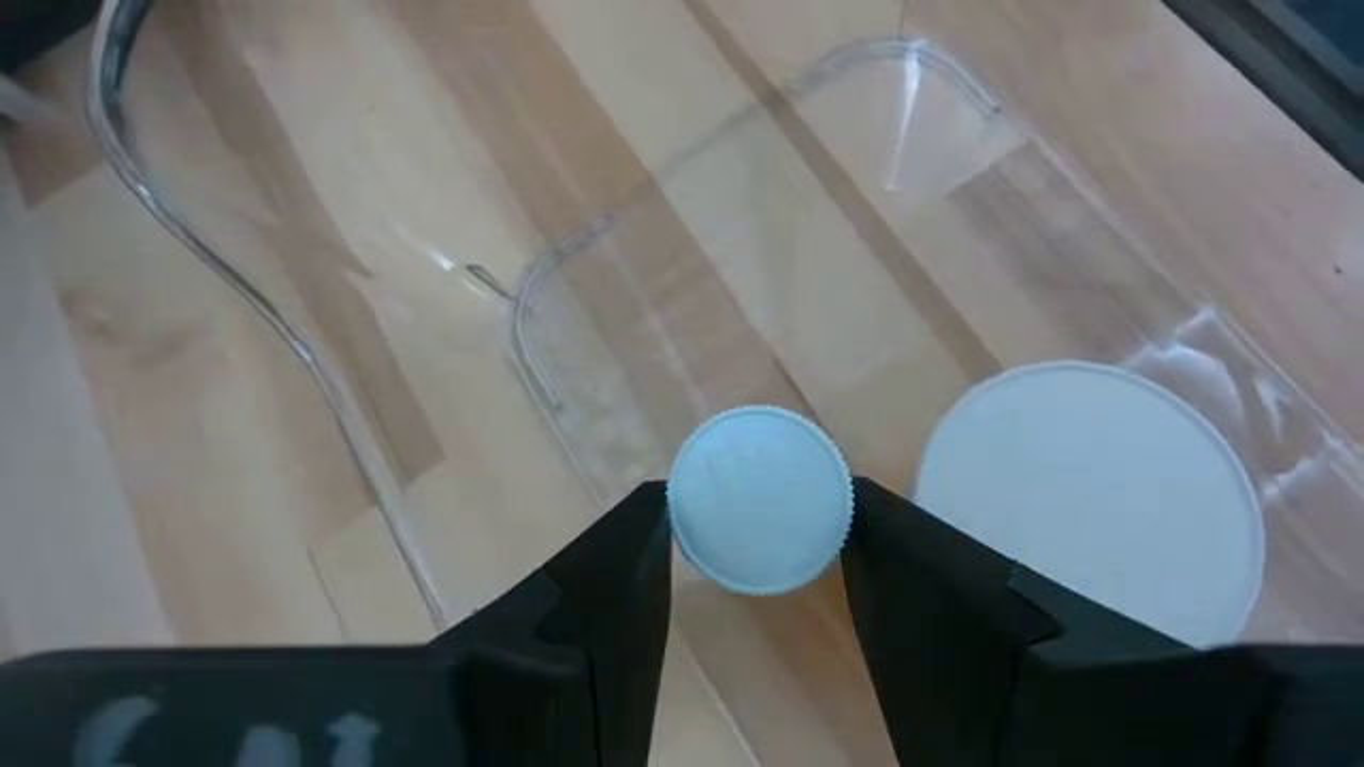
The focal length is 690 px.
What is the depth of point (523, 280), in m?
0.190
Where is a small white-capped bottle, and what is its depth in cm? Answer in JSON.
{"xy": [759, 497], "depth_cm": 9.2}
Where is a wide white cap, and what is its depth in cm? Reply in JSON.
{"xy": [1088, 508], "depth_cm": 13.5}
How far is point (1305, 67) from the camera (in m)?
0.168
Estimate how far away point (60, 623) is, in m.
0.189
